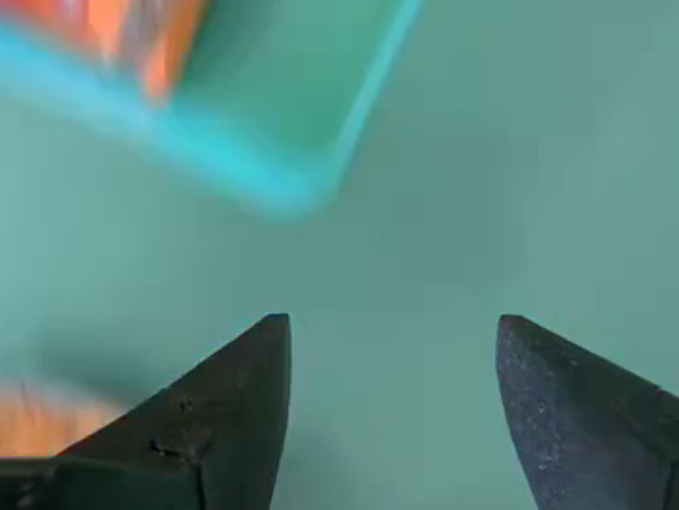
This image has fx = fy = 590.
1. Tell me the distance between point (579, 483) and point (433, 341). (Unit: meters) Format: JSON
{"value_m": 0.175}
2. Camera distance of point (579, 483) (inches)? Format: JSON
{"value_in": 3.0}
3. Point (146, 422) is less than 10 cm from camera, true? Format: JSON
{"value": true}
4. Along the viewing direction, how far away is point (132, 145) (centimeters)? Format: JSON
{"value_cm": 24.2}
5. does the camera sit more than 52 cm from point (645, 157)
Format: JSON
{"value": false}
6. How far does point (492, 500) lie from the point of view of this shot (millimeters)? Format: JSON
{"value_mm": 264}
